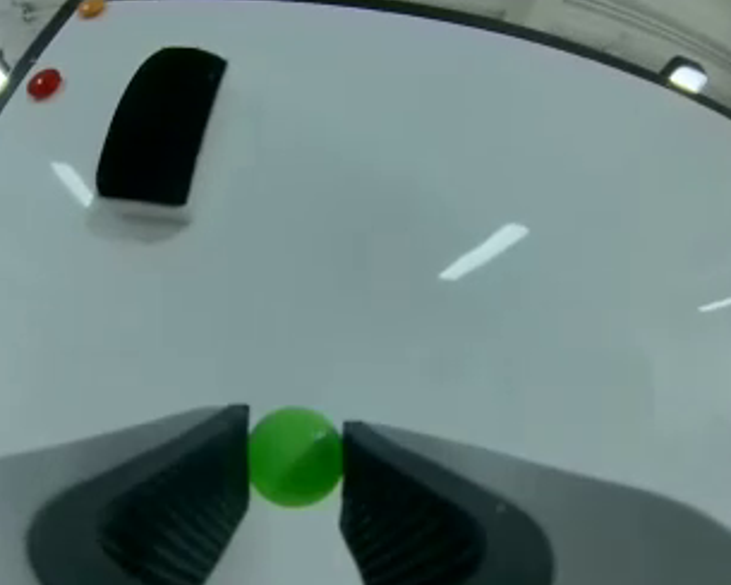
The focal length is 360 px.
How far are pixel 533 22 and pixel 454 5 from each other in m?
0.342

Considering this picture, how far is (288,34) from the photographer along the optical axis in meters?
0.227

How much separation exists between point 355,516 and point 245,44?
288 mm

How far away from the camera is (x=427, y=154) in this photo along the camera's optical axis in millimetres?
215

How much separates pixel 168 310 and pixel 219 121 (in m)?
0.123

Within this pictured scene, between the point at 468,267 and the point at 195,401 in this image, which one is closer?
the point at 195,401

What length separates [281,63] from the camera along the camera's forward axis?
0.713 ft

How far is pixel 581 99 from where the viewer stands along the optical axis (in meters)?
0.260

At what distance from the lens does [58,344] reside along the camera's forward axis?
0.482 feet

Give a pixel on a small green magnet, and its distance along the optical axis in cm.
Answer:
[295,461], 11.1 cm

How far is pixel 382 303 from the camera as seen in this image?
185 mm

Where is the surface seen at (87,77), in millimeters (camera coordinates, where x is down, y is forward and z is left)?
(-157, 190, 206)

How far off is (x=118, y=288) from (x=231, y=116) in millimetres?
126

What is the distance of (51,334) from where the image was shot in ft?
0.482

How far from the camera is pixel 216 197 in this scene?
183mm

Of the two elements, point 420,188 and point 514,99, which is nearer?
point 420,188

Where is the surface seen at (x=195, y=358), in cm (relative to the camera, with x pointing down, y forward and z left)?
(3.4, 16.1, 7.9)

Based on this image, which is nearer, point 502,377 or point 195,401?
point 195,401
